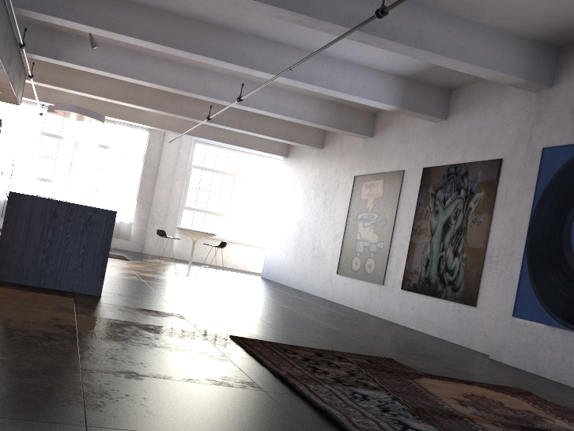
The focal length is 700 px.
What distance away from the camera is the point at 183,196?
71.9 feet

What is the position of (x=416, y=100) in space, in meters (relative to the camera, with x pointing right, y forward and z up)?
(2.09, 11.45, 1.87)

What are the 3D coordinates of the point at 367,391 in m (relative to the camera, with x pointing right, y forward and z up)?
(0.55, 4.78, -1.21)

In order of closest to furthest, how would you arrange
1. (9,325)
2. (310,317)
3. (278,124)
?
(9,325), (310,317), (278,124)

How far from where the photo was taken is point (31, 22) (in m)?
12.3

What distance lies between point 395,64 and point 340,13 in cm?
301

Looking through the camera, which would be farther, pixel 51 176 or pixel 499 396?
pixel 51 176

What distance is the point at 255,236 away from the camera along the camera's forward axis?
22748 mm

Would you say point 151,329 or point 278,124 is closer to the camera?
point 151,329

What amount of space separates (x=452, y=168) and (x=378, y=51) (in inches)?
88.9

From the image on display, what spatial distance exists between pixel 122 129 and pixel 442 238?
42.4 ft

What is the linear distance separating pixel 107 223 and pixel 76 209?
1.20 feet

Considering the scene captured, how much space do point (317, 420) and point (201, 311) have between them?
174 inches

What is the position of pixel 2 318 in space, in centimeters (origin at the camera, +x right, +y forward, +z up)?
(-210, 513, -76)

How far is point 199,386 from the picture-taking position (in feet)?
13.3

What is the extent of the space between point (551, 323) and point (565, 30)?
11.1 ft

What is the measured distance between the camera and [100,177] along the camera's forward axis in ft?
69.2

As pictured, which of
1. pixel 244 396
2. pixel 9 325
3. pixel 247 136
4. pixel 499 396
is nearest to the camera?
pixel 244 396

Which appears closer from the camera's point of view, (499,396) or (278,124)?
(499,396)

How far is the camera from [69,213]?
7.61 meters

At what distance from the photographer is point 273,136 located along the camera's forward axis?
16767 millimetres

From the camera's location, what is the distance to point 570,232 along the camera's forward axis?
7933 mm

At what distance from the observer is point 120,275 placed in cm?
1113
